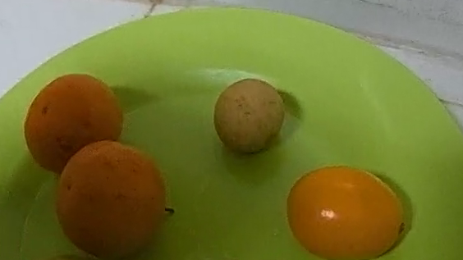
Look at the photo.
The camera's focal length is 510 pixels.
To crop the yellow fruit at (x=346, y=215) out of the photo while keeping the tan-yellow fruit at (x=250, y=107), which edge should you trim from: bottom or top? bottom
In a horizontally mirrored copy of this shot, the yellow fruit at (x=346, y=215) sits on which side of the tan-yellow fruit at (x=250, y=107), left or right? left
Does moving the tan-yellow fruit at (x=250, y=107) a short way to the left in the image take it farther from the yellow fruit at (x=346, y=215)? yes
